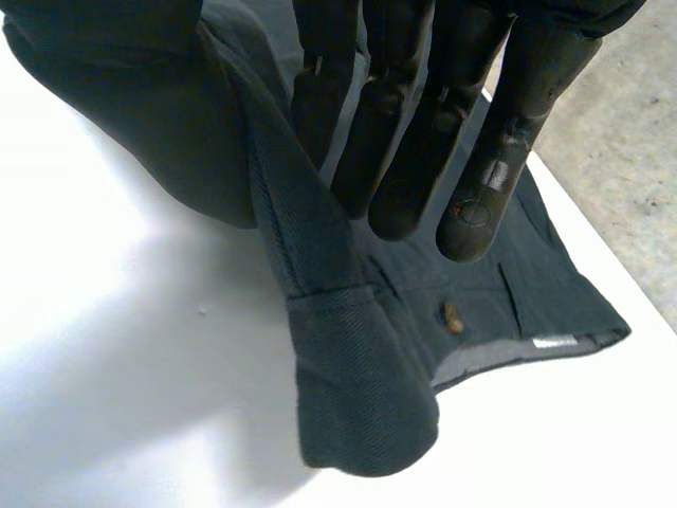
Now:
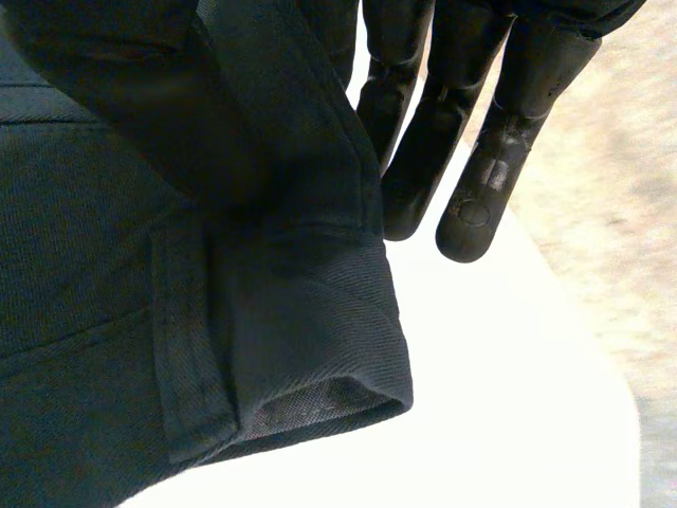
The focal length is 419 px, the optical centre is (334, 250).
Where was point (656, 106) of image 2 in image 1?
out of view
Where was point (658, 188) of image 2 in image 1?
out of view
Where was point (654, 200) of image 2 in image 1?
out of view
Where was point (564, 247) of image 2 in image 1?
out of view
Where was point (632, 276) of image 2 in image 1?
out of view
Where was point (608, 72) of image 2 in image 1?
out of view
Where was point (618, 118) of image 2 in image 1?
out of view
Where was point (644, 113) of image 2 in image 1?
out of view
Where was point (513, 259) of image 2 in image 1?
[671, 360]
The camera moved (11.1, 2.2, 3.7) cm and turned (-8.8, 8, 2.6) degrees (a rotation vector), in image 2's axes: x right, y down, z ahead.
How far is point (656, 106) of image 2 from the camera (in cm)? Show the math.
In image 1: out of view, so can't triangulate
Depth ≈ 47.3 cm
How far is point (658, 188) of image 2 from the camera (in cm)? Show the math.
In image 1: out of view, so can't triangulate
Depth ≈ 49.6 cm
